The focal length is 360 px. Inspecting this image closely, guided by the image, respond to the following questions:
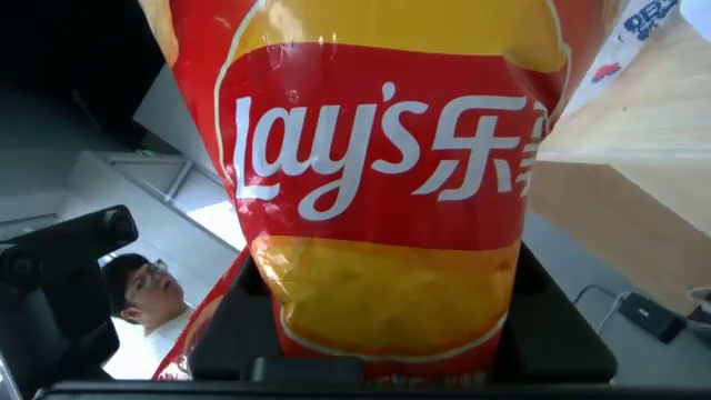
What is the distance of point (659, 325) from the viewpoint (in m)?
1.274

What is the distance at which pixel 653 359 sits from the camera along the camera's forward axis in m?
1.242

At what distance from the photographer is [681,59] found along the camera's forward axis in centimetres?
35.5

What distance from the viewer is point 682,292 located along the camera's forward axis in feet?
3.809

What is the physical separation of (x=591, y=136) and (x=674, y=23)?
142 millimetres

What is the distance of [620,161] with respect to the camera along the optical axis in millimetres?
344

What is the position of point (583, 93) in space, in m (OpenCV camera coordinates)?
(0.291, -0.136, 0.469)

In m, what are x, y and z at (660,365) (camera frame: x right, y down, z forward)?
(1.002, 0.541, 1.214)

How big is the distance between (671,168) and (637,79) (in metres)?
0.175

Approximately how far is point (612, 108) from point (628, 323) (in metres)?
1.337

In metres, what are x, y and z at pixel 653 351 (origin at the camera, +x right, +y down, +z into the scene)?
(1.011, 0.512, 1.251)

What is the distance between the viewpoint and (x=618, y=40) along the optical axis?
0.417 meters

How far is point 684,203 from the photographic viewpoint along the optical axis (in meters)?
0.325

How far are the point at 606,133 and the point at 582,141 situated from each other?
0.036 metres

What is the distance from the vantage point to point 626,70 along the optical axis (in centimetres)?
43.3

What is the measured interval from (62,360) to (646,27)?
0.595 metres

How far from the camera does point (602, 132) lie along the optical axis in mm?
401
